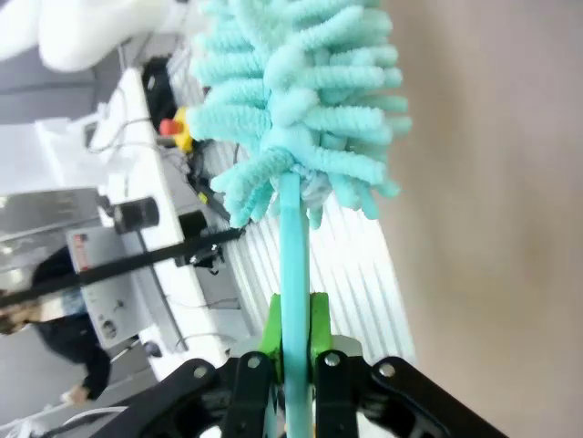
distance camera to the spot at pixel <15, 212> (cm):
184
the spot at pixel <545, 401> z-depth (cm):
24
the spot at pixel <238, 362> depth (from camera) (cm):
10
